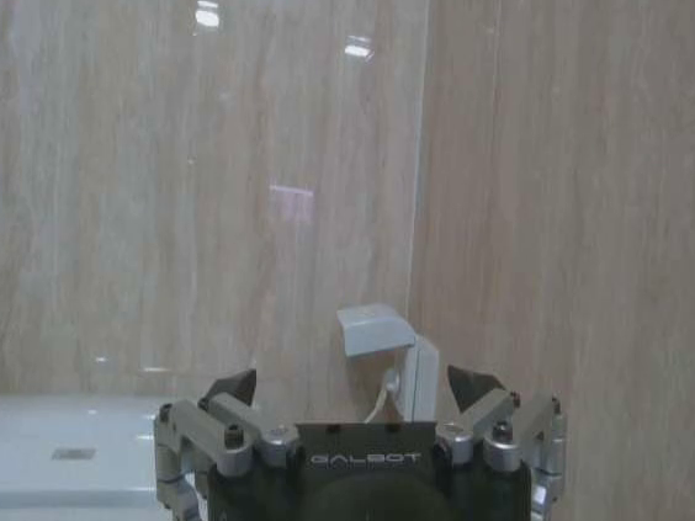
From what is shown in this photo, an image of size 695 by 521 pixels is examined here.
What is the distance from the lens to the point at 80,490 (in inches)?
14.98

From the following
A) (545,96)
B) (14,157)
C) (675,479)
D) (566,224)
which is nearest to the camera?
(675,479)

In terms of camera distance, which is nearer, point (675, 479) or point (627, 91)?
point (675, 479)

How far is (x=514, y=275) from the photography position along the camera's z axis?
16.65 inches

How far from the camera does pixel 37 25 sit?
1.983 feet

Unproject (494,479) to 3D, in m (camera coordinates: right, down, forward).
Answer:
(0.046, 0.051, 0.126)

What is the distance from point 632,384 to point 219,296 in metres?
0.571

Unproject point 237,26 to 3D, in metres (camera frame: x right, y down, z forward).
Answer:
(-0.181, -0.289, 0.657)

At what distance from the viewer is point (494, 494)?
12.3 centimetres

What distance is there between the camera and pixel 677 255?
26.0cm

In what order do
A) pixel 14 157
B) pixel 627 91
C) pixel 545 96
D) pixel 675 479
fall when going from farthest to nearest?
1. pixel 14 157
2. pixel 545 96
3. pixel 627 91
4. pixel 675 479

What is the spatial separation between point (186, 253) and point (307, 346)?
235 mm

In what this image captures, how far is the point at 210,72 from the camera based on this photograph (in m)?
0.654

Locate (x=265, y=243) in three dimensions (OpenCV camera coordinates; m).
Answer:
(-0.139, -0.022, 0.684)

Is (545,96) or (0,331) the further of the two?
(0,331)

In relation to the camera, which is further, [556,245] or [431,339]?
[431,339]

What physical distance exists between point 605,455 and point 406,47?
569 millimetres

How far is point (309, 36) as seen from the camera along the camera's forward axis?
2.224ft

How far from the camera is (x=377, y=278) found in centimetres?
71.2

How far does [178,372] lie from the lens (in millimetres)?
668

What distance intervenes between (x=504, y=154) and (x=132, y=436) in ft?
1.615

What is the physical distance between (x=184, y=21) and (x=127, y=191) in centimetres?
22.5

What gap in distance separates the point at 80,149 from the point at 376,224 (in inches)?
19.21
